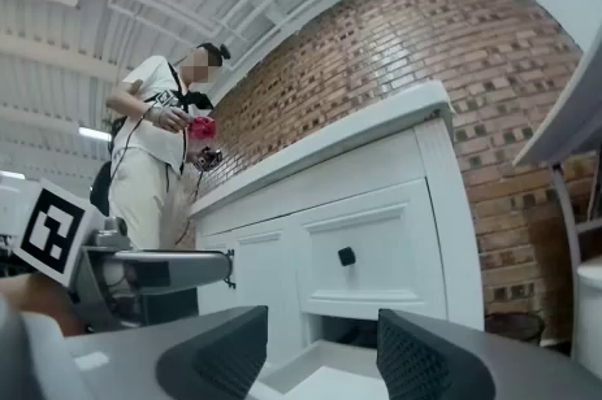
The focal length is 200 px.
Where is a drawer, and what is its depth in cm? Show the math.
Pixel: (367, 252)
Endpoints: (359, 195), (375, 318)
Apparent size = sqrt((375 - 359)^2 + (318 - 195)^2) = 124 px
Real size: about 21.7 cm
Distance = focal length * real size / apparent size = 200 * 21.7 / 124 = 35.0 cm
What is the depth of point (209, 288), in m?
0.691
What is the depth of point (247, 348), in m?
0.084
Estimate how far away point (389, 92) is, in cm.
82.3
